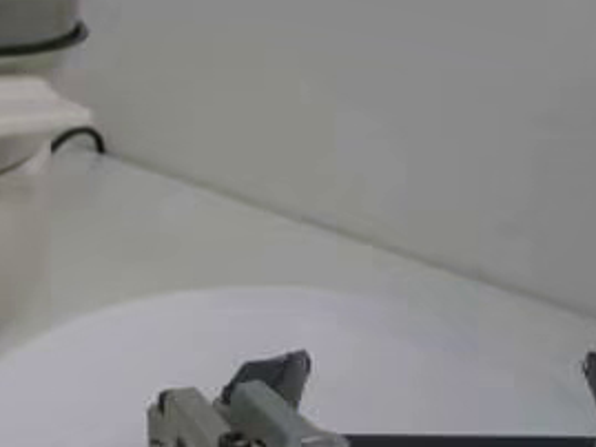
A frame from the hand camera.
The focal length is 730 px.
Question: Is it the point at 1,341 or the point at 76,392 that's farther from the camera?
Answer: point at 1,341

Question: Give me the depth of the point at 69,113. Report lengths in cm.
Answer: 32.3

Question: Depth of the point at 89,82 from the viewer in cm?
Answer: 67.2

Question: I want to know how far the point at 127,140 is from the camera. Report lengths in cm.
Answer: 67.1

Question: How far does the point at 147,341 sit from the point at 76,392 in cm?
Answer: 4.9

Question: Length of the straight line joining the point at 127,140 and the point at 69,113 in cm?
Answer: 35.4

Question: Work out how far the point at 147,341 is from the camera's viewpoint. Report lengths in cm.
Answer: 37.5

